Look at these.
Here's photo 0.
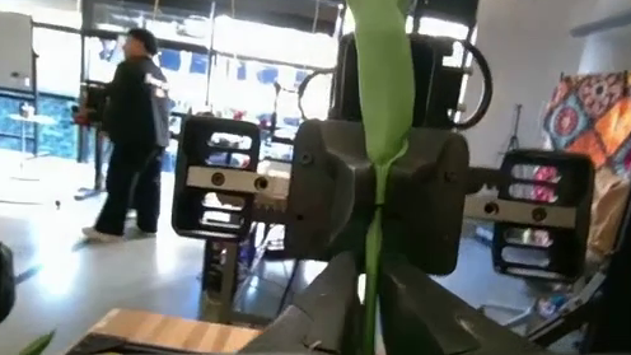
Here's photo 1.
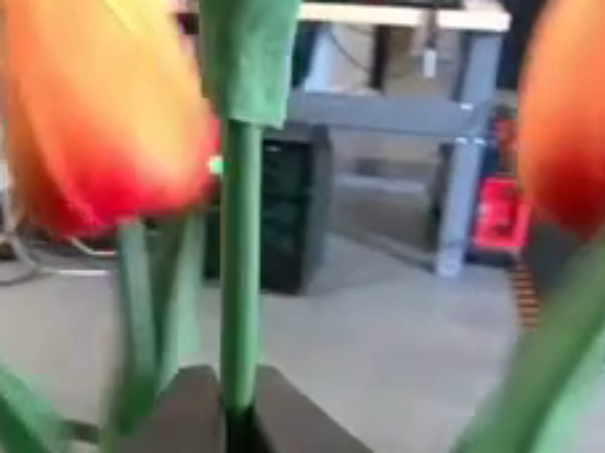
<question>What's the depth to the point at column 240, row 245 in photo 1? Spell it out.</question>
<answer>Eleven centimetres.</answer>
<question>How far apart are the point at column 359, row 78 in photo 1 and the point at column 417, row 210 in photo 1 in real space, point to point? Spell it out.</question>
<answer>Sixty-eight centimetres.</answer>
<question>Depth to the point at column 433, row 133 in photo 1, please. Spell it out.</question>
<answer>Two hundred ninety-five centimetres.</answer>
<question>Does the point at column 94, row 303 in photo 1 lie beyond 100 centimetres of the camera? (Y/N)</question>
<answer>Y.</answer>
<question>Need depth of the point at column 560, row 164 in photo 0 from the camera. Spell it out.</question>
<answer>Eighteen centimetres.</answer>
